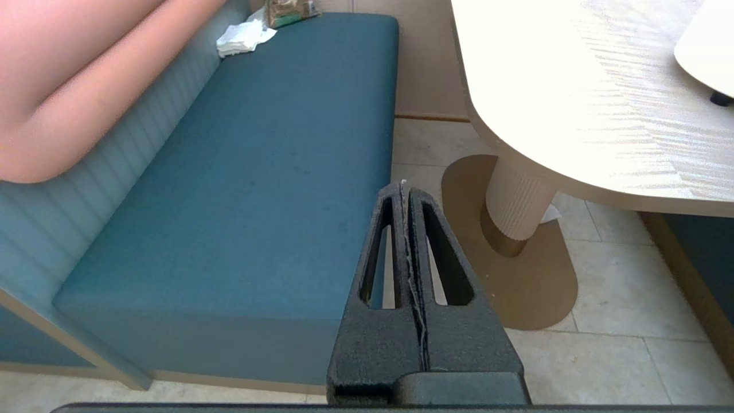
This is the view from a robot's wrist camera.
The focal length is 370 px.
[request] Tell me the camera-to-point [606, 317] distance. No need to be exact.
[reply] 104 centimetres
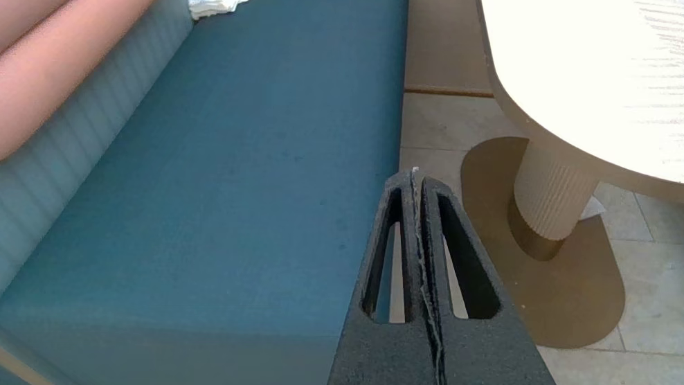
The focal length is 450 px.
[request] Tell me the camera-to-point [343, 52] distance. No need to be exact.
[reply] 104 centimetres
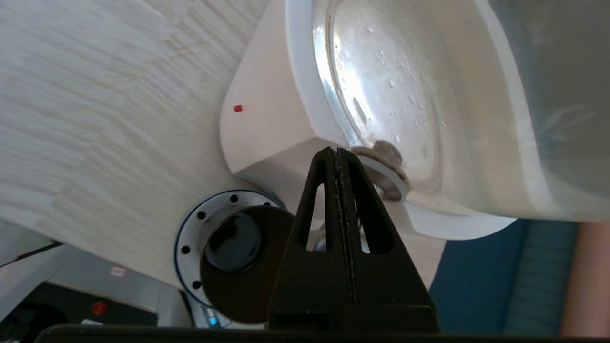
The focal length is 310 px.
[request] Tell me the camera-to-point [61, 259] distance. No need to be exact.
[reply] 69 centimetres
